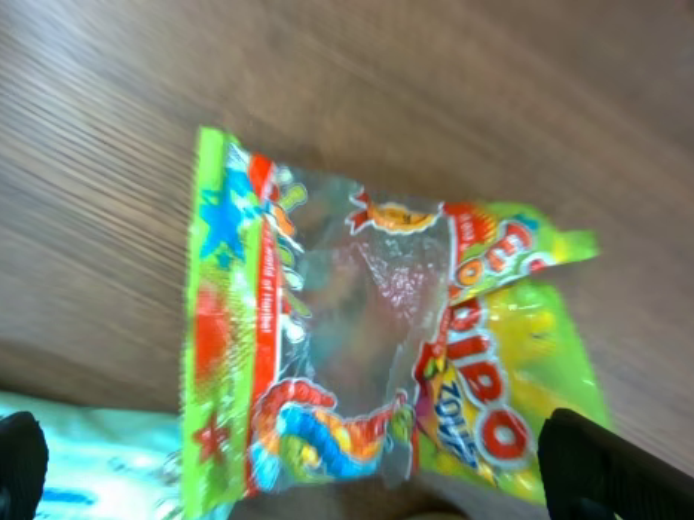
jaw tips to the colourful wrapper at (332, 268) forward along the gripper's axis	8.6 centimetres.
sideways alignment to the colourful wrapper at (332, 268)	Right by 1.4 centimetres.
